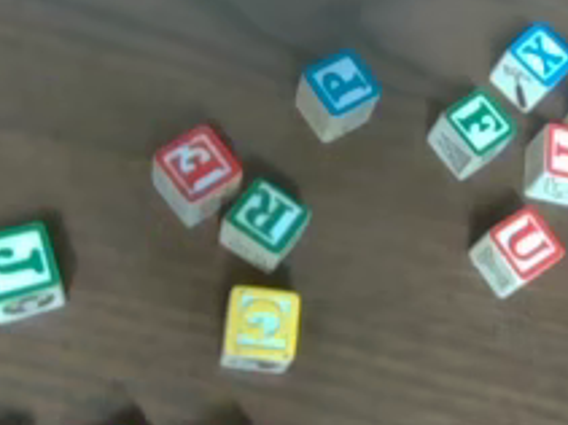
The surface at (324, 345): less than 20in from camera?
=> yes
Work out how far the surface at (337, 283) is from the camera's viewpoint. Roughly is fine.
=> 17in
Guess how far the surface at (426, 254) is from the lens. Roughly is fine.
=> 17in
